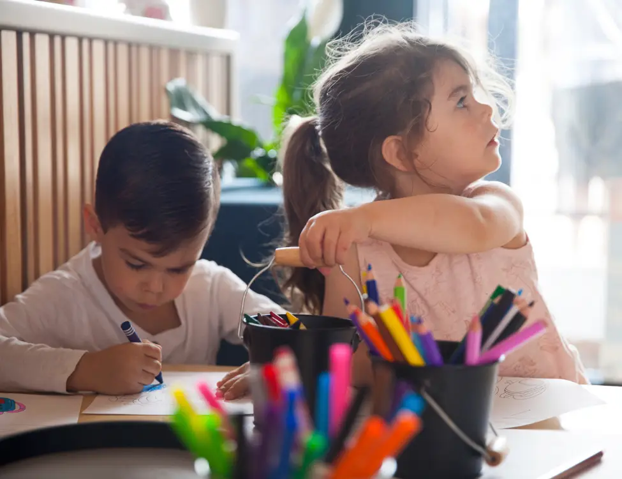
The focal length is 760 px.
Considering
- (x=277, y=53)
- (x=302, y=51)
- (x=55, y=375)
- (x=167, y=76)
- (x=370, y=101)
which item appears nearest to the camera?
(x=55, y=375)

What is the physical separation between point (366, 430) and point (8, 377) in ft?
2.20

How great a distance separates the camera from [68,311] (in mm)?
1127

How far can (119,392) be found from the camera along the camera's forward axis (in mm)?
844

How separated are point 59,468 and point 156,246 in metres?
0.54

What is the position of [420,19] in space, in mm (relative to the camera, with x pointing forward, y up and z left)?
(2480, 722, -360)

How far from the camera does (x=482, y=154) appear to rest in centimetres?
103

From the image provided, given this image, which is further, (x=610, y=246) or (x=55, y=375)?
(x=610, y=246)

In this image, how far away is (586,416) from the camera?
29.6 inches

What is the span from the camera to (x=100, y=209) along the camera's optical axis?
1090mm

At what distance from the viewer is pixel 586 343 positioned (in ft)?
7.93

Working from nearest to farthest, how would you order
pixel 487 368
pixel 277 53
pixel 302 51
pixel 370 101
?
1. pixel 487 368
2. pixel 370 101
3. pixel 302 51
4. pixel 277 53

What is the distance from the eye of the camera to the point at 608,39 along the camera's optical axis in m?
2.30

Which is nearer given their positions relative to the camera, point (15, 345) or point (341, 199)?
point (15, 345)

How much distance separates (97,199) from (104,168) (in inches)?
2.0

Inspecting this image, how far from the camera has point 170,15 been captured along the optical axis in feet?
5.91

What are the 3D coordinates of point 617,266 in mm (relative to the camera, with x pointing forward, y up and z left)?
(2367, -83, -962)

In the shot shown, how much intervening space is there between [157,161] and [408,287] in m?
0.39

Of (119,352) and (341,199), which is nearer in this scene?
(119,352)

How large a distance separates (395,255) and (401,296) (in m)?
0.44

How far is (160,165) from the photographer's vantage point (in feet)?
3.36

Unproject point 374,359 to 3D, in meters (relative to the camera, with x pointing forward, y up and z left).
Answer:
(0.56, -0.09, -0.05)

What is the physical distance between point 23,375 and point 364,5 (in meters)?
1.85
